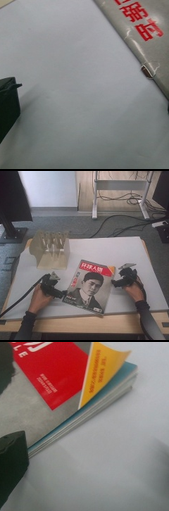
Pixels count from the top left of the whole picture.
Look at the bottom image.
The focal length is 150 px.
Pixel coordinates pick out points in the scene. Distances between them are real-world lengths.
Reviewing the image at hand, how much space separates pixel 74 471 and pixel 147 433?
55 millimetres

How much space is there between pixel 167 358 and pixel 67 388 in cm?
9.2

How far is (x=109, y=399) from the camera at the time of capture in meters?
0.113

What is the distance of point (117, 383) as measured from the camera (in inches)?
4.62

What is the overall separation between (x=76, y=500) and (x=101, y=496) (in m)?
0.015

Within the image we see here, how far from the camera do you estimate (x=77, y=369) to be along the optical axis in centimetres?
12.5

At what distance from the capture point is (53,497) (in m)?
0.088

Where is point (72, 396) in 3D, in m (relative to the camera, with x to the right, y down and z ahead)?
(-0.009, -0.022, 0.114)

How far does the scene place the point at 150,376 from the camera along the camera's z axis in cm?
12.3

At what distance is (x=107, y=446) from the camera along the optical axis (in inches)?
3.94

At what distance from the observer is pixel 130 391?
11.7 cm

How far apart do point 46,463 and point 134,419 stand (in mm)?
66

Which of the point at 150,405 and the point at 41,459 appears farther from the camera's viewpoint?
the point at 150,405

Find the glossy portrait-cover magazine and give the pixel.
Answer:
[31, 387]

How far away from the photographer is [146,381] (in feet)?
0.396

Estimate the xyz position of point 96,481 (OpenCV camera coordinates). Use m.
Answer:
(0.007, 0.033, 0.091)
